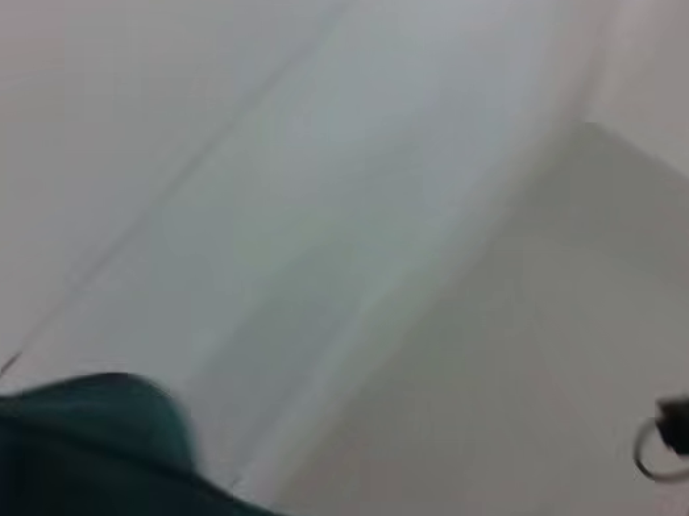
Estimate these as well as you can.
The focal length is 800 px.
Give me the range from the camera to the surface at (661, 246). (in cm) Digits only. 155.3
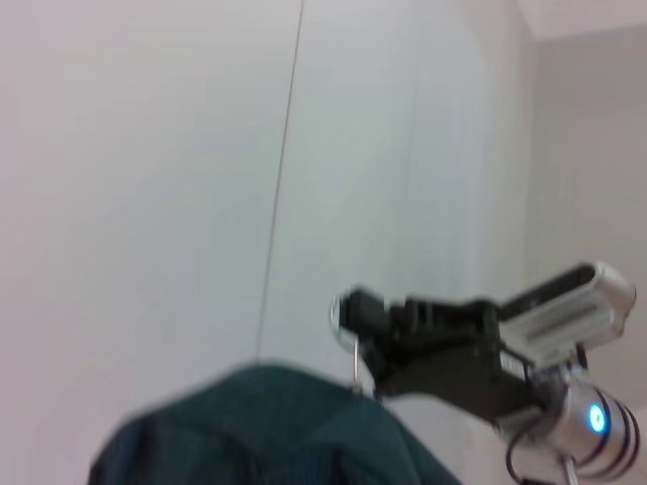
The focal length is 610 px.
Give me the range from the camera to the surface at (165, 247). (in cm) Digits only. 58.0
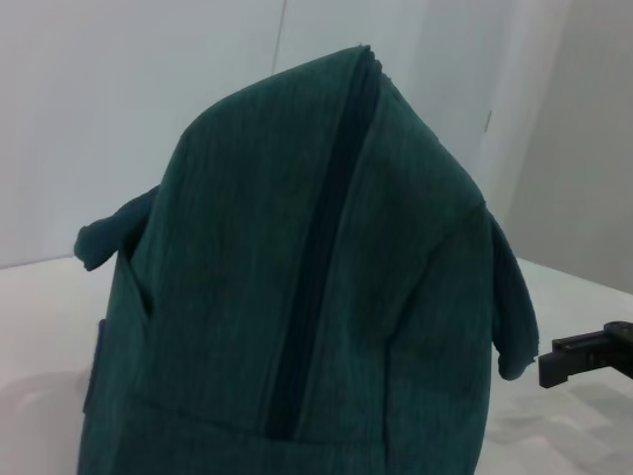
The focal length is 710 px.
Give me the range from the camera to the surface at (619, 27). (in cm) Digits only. 138.2
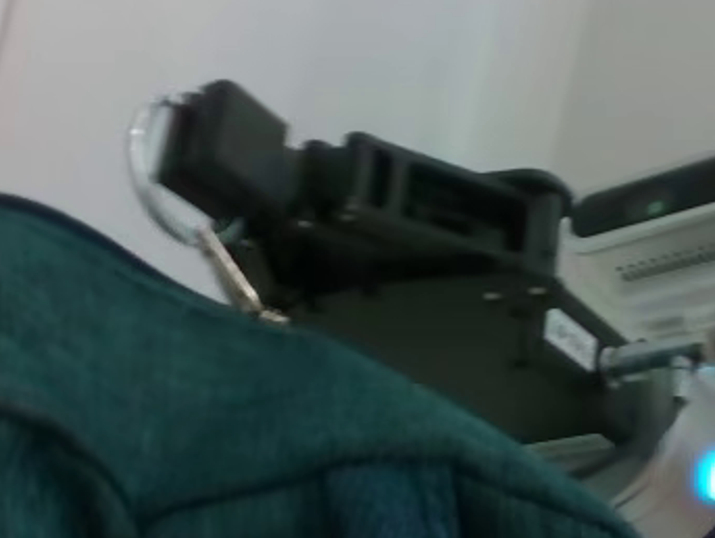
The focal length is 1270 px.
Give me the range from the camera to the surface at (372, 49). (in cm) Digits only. 95.1
